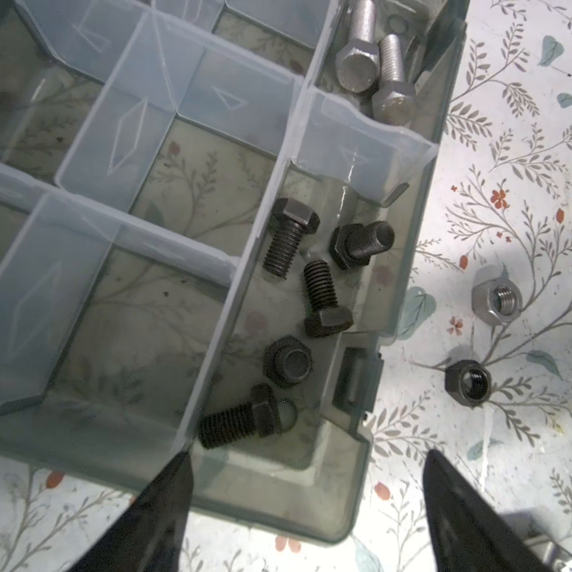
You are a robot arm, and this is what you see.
If the black screw at column 299, row 221 were nudged slightly to the left from the camera's view, would the black screw at column 299, row 221 and the black hex nut at column 467, row 378 end up further apart or closer together? further apart
Say the translucent grey-green plastic organiser box at column 171, row 74 is blown rightward. Does it drift toward the edge or the middle of the image? the middle
Where, right or left, would the black hex nut at column 467, row 378 be in a top-bottom flipped copy of the picture? right
If this picture were rotated 90 degrees counterclockwise, which of the black screw at column 299, row 221 or the black hex nut at column 467, row 378 would be further left? the black screw
